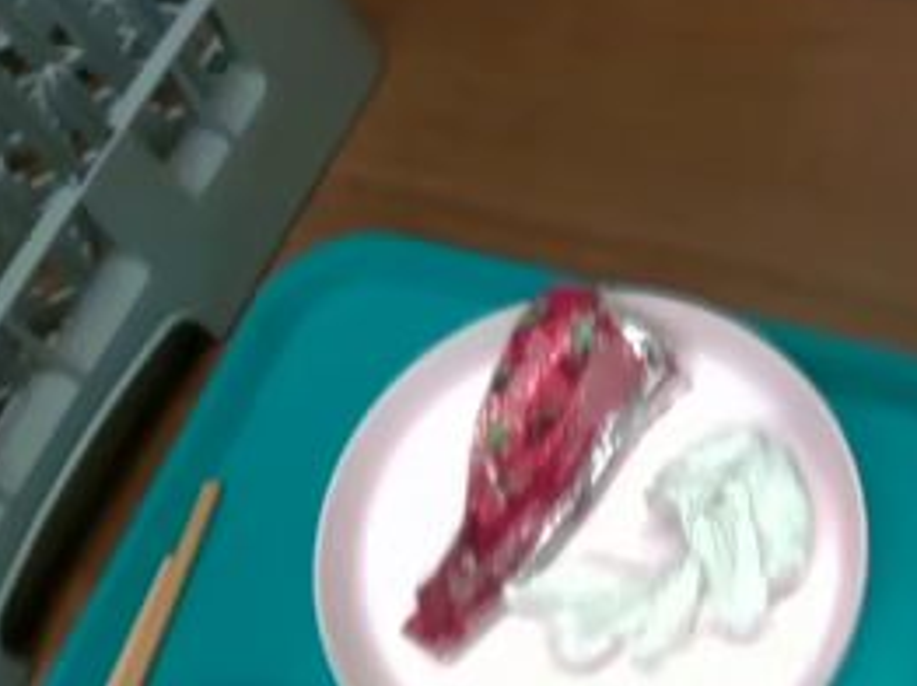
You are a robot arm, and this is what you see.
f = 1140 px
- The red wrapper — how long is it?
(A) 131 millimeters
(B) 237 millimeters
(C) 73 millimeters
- A
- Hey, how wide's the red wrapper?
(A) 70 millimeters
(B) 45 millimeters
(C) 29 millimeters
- B
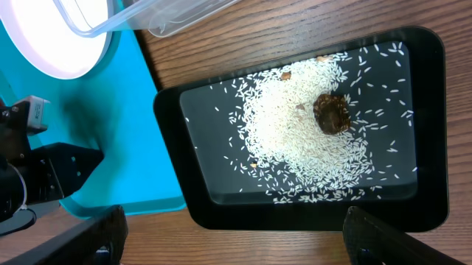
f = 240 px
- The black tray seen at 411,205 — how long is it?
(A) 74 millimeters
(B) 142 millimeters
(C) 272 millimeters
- C
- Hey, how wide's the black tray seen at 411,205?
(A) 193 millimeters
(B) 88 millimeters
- A
